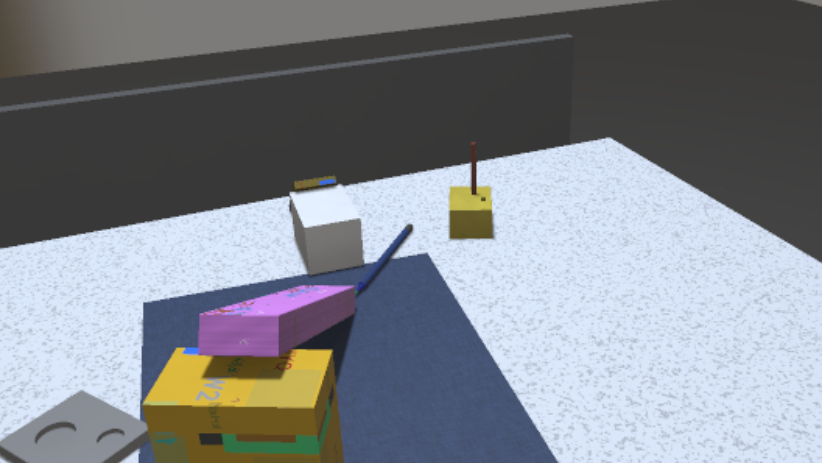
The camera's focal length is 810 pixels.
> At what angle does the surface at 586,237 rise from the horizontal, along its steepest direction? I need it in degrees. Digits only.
0
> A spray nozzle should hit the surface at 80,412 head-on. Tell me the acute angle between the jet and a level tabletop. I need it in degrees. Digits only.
90
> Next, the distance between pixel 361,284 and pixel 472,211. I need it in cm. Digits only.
15
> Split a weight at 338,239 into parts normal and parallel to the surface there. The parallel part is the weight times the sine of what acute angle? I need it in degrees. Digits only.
90
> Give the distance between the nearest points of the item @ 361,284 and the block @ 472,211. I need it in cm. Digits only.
4
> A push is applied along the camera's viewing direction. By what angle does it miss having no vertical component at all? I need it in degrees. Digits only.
27
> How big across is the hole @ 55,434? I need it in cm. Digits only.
3
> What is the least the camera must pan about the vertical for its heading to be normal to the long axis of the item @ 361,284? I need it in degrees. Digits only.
69
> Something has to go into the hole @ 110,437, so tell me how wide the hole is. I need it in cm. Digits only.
2
